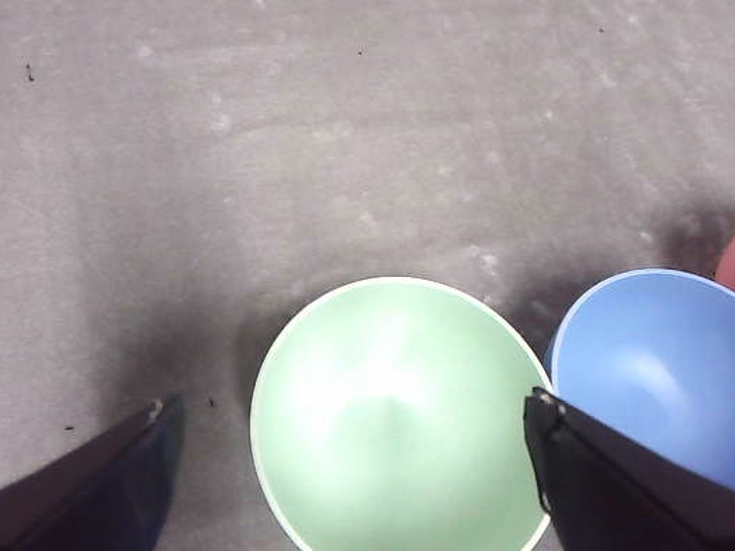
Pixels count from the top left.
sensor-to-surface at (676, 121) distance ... 54 centimetres
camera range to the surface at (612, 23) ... 59 centimetres
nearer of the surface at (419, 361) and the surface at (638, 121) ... The surface at (419, 361)
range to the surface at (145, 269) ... 39 centimetres
